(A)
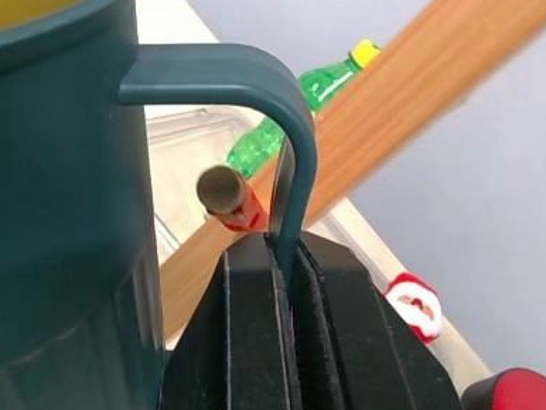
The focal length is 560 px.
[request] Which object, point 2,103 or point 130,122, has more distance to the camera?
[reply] point 130,122
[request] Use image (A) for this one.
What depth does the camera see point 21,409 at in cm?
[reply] 7.9
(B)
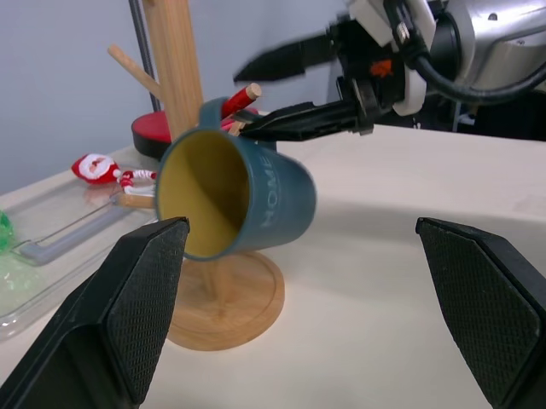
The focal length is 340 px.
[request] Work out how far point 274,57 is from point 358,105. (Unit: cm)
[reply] 8.8
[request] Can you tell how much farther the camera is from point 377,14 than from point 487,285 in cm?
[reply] 10.9
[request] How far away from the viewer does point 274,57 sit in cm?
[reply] 25.9
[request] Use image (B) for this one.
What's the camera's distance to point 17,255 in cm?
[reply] 40.7
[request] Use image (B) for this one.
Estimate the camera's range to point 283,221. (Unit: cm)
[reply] 22.2
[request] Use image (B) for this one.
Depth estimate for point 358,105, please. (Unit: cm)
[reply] 21.0
